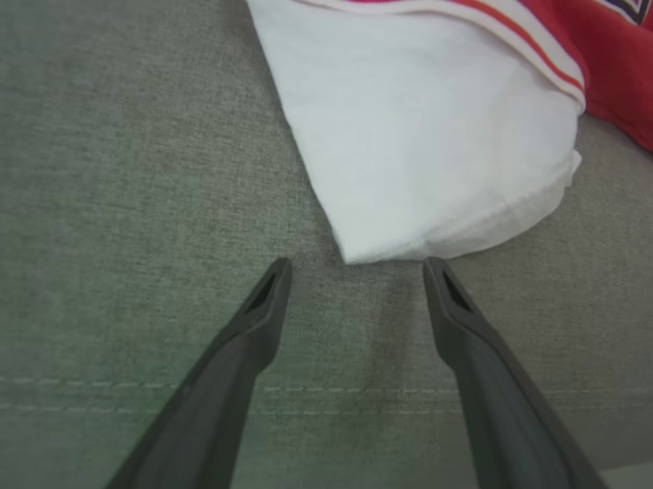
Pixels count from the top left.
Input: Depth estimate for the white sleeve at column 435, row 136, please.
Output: 11.1 centimeters
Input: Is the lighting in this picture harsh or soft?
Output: Soft and rather dim
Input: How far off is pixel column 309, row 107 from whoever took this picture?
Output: 10.9 centimeters
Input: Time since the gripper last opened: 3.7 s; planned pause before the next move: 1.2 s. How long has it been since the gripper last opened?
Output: It has been 3.7 seconds since the gripper last opened.
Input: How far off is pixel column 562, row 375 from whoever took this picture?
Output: 11.9 centimeters
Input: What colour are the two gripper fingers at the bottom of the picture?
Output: Dark grey or black
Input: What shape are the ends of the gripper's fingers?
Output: The fingers narrow towards blunt, angled tips.
